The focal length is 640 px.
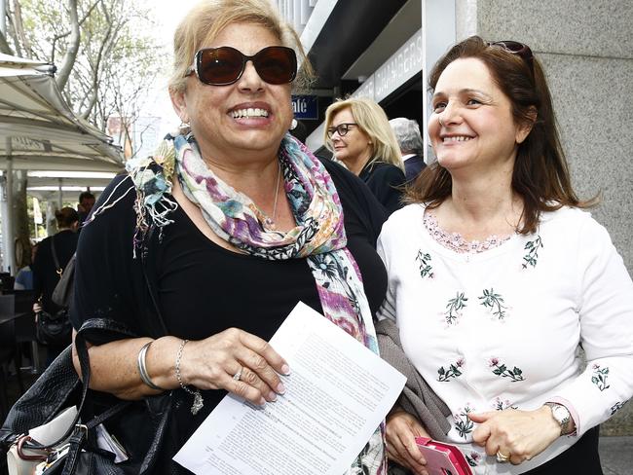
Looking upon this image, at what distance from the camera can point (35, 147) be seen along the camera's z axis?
10.5 meters

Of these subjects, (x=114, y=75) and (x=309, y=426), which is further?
(x=114, y=75)

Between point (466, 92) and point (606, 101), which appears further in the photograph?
point (606, 101)

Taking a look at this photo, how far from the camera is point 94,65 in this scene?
1941 cm

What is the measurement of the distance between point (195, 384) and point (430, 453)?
2.15ft

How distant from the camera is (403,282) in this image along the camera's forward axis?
6.60ft

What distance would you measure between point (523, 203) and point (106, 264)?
4.05 ft

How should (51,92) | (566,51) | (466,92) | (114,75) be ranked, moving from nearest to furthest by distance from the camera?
(466,92) → (566,51) → (51,92) → (114,75)

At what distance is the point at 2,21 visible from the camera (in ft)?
35.5

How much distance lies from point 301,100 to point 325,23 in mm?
2915

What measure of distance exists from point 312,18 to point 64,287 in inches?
273

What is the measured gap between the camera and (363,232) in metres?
2.12

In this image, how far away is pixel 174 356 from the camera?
5.23 ft

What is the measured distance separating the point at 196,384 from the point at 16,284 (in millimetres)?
9007

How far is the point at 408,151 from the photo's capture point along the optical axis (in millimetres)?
5145

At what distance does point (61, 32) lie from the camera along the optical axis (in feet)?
67.3

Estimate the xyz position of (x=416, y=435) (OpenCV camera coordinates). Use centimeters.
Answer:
(29, 57, 184)

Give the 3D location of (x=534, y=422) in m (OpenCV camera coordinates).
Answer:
(0.56, 0.48, 1.65)

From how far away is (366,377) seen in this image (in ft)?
5.57

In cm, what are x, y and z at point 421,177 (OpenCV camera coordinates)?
(38, -22, 231)

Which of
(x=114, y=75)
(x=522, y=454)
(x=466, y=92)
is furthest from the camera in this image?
(x=114, y=75)

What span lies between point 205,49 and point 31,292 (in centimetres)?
594
